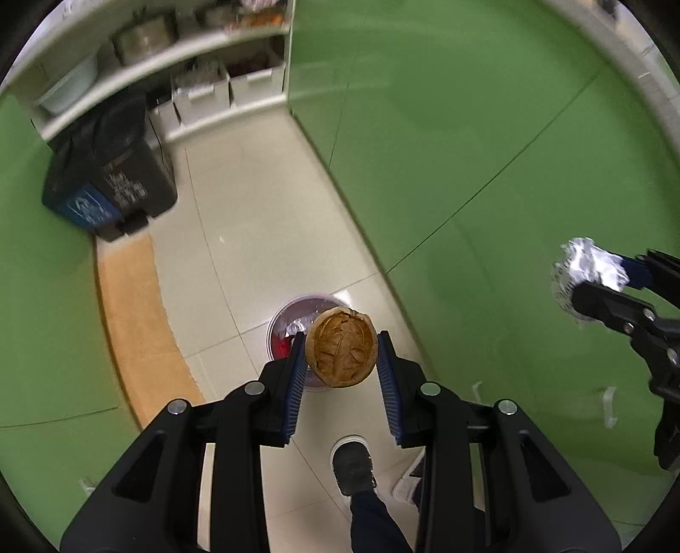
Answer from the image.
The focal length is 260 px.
(1) hey which is further back, the point at <451, 350> or the point at <250, 60>
Solution: the point at <250, 60>
(2) camera to the point at <348, 164> distance pls
Answer in cm. No need to be exact. Write numbers in words.
Solution: seventy centimetres
(3) Need depth of the orange mat seen at <136, 323> from the camera. Answer in cm. No need to be exact. Write numbers in words.
Solution: sixty-five centimetres
(4) Between the point at <403, 477> and the point at <467, 148>, which is nearer the lens?
Solution: the point at <467, 148>
(5) Report the depth value at the point at <301, 281>. Answer in cm. No need to be exact. Write numbers in words.
Solution: seventy-eight centimetres
(6) What distance separates the point at <356, 193> from the camera in cm? No need to be exact. Write numbers in words.
Solution: seventy-three centimetres
(7) Not the pixel distance, the real one: how far is the point at <301, 281> from the orange mat seen at <136, 323> in cm? No need to be exact. Write numbers in words.
Solution: fifty-eight centimetres
